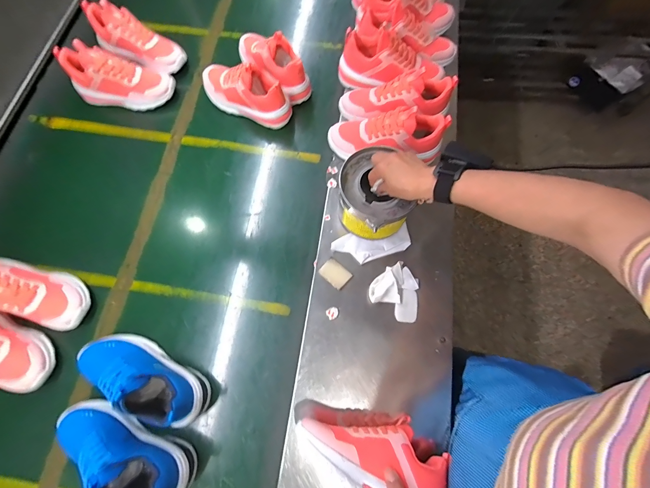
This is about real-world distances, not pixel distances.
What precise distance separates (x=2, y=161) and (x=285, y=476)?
0.889 metres

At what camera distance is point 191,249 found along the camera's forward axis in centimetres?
60.2

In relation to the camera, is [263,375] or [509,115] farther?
[509,115]

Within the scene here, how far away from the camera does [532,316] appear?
120.7 cm

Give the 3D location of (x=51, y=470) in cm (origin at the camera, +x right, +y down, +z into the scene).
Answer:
(-46.0, 38.1, 48.1)

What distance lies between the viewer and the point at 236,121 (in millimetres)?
692

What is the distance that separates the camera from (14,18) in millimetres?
775

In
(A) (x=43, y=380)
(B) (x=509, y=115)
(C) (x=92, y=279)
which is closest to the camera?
(A) (x=43, y=380)

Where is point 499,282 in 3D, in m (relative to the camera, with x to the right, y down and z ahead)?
(0.751, 0.166, 1.231)

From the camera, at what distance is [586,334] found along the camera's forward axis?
1.117 m

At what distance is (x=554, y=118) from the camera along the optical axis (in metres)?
1.482

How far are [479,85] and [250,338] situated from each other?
1743 millimetres

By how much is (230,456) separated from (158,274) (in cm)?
35.8

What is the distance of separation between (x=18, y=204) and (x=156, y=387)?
0.591m

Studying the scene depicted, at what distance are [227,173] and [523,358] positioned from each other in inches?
50.57

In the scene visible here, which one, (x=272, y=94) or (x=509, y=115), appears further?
(x=509, y=115)

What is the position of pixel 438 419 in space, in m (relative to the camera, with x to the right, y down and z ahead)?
(0.207, 0.320, 0.521)

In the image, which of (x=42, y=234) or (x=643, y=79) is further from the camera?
(x=643, y=79)

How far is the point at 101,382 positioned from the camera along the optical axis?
456 mm

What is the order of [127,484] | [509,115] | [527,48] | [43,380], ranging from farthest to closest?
[509,115] > [527,48] > [43,380] > [127,484]

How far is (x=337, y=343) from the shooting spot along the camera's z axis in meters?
0.510

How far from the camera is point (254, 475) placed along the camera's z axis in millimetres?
472

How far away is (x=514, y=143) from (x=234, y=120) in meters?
1.423
